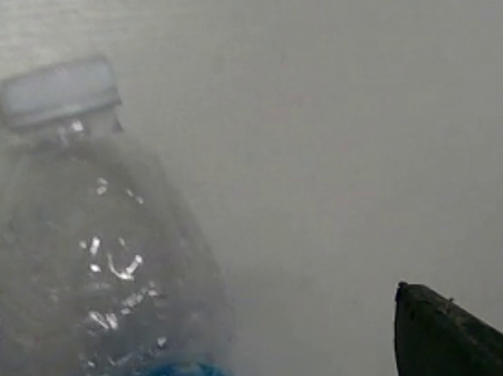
What is the true 3D distance from the white cap @ [78, 87] to the bottle @ [114, 310]? Roughly 71 mm
I'd like the real length of the white cap, please. Roughly 36 mm
How wide is the white cap, so I know how far to open the claw? Roughly 16 mm
